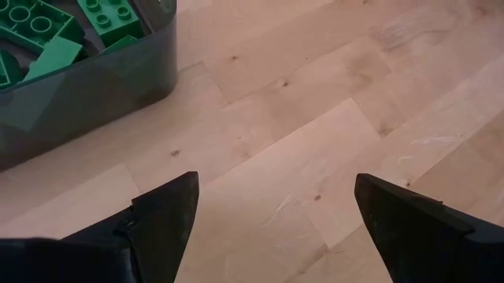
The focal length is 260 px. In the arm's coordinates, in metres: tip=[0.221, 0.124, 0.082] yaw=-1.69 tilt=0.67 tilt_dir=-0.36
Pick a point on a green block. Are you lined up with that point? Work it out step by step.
Green block: pixel (111, 15)
Spot straight below the gripper: (244, 204)
Offset right in the picture ≈ -0.109 m
Offset up in the picture ≈ 0.135 m
Picture right, in the arm's axes = (cos(yaw), sin(yaw)) = (cos(-1.69), sin(-1.69)) = (-0.119, -0.993)
Picture up, in the arm's axes = (-sin(yaw), cos(yaw)) = (0.993, -0.119)
Move = offset right × picture right + offset up × picture up = -0.109 × (-0.119, -0.993) + 0.135 × (0.993, -0.119) = (0.147, 0.092) m
Goal = tip + move = (0.221, 0.124) + (0.147, 0.092) = (0.368, 0.216) m
Length of the move = √(0.147² + 0.092²) = 0.173 m
Lined up (within 0.02 m)? 0.173 ≥ 0.02, so no
